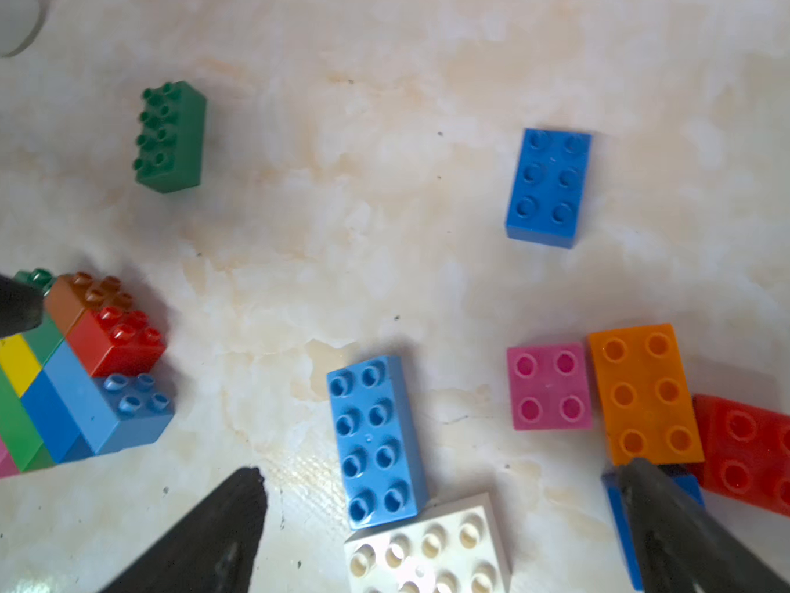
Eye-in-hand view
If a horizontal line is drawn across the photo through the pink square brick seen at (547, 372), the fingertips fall below it.
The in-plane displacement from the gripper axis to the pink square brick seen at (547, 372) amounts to 4.4 centimetres to the right and 2.6 centimetres down.
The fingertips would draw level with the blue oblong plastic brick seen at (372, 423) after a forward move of 6.6 centimetres.
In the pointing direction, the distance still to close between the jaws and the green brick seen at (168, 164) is 18.7 centimetres.
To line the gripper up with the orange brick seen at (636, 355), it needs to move 8.0 centimetres to the right.
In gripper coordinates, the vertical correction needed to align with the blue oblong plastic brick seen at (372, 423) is 5.1 centimetres down.
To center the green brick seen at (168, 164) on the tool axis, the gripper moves 17.9 centimetres to the left and 3.0 centimetres up.
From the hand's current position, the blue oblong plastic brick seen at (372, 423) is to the left.
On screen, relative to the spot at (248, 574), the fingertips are higher.
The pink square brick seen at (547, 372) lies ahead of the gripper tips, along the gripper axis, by 7.0 centimetres.
